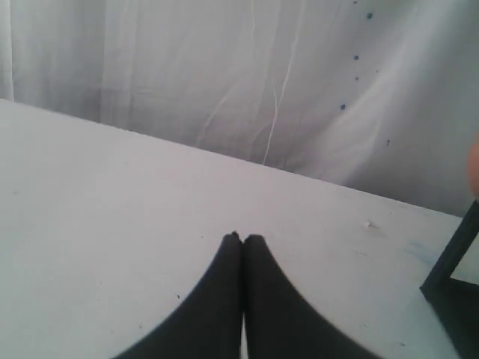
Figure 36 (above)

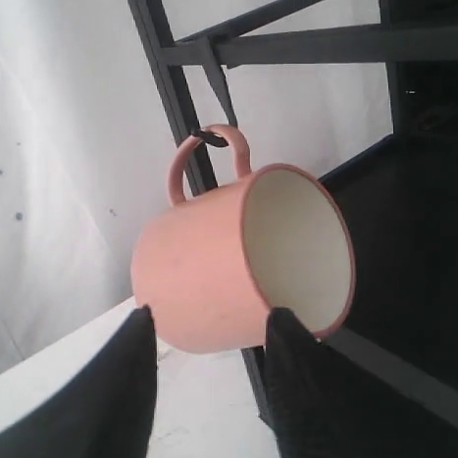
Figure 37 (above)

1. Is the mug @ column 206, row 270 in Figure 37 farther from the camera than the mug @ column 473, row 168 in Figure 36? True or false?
False.
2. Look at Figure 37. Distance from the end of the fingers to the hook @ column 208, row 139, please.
148 mm.
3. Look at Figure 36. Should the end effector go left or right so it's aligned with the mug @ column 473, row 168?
Right.
